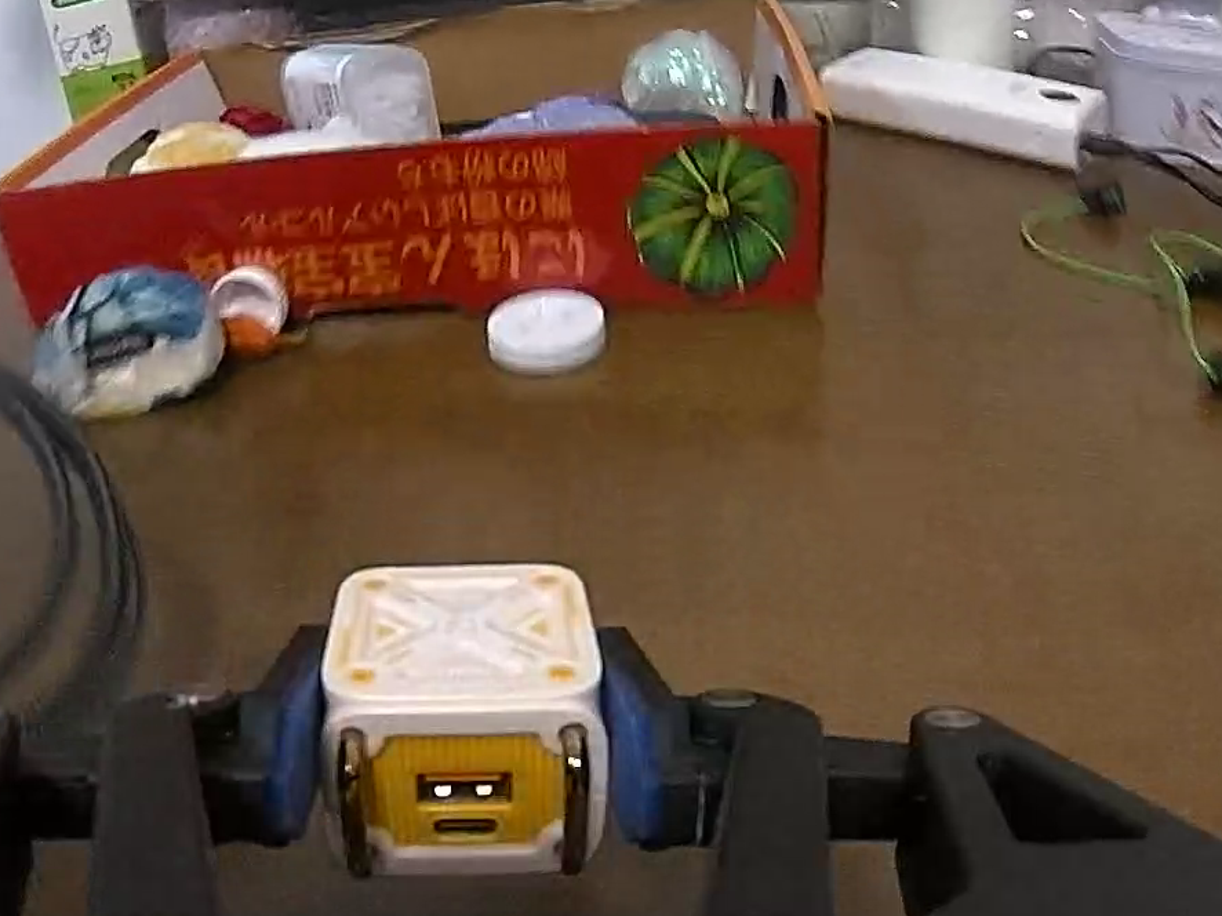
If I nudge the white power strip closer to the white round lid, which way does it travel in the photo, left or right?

Left

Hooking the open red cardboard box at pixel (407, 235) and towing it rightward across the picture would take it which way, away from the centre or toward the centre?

Toward the centre

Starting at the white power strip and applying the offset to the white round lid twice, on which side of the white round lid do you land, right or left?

Left

